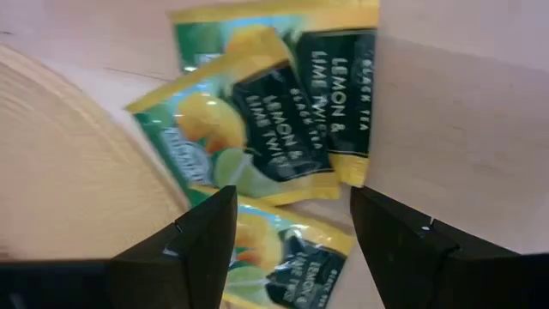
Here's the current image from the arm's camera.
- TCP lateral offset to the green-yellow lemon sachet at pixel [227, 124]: left: 2.9 centimetres
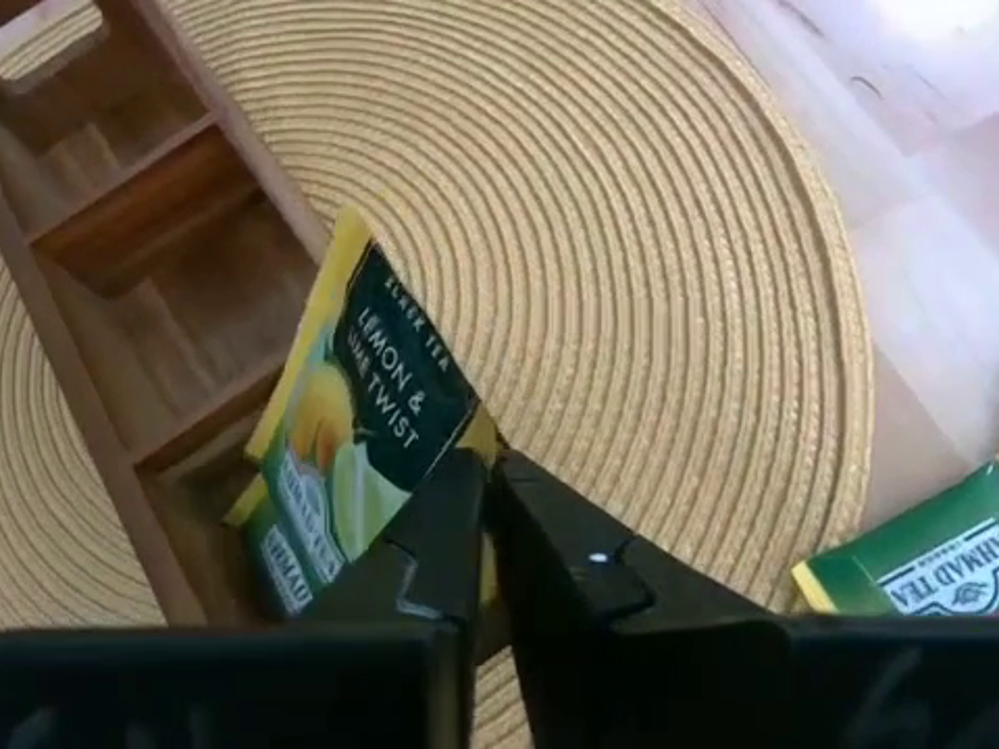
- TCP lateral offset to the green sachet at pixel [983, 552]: right: 12.6 centimetres
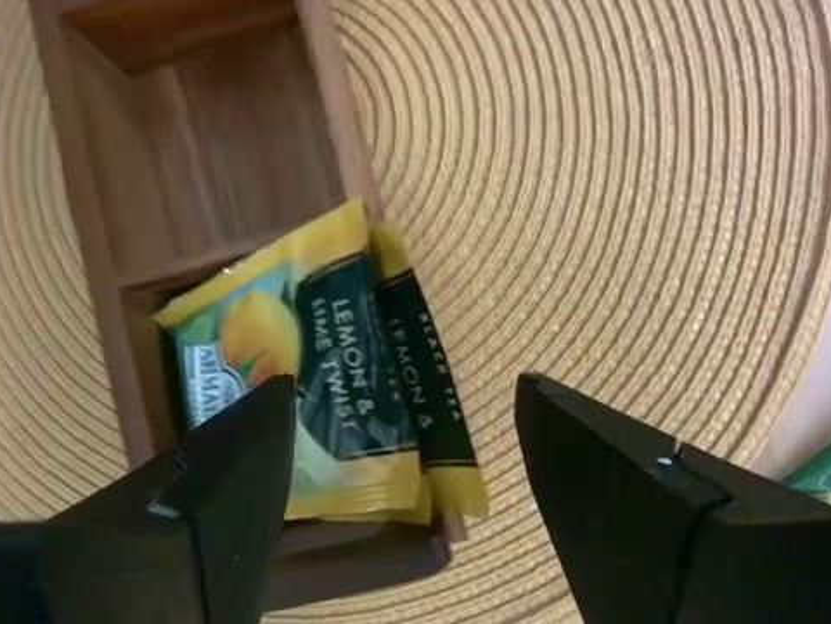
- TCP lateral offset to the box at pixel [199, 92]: left: 6.8 centimetres
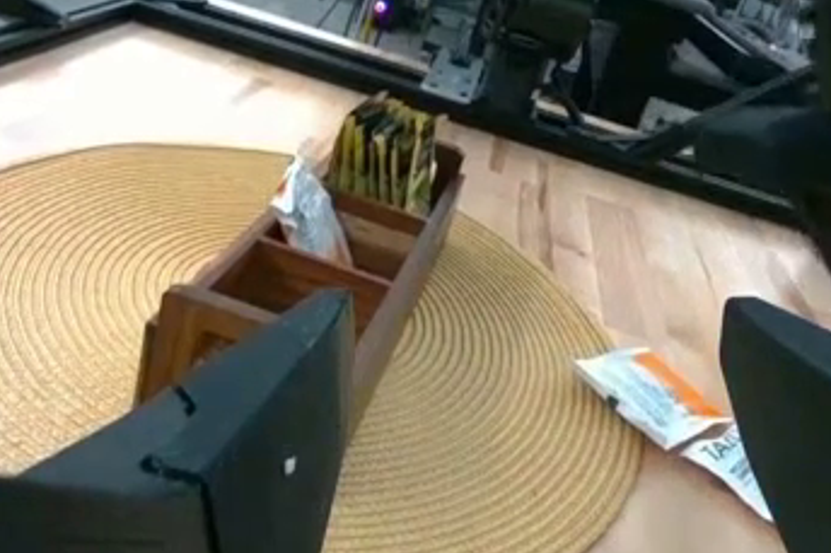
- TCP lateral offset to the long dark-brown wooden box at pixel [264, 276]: left: 10.7 centimetres
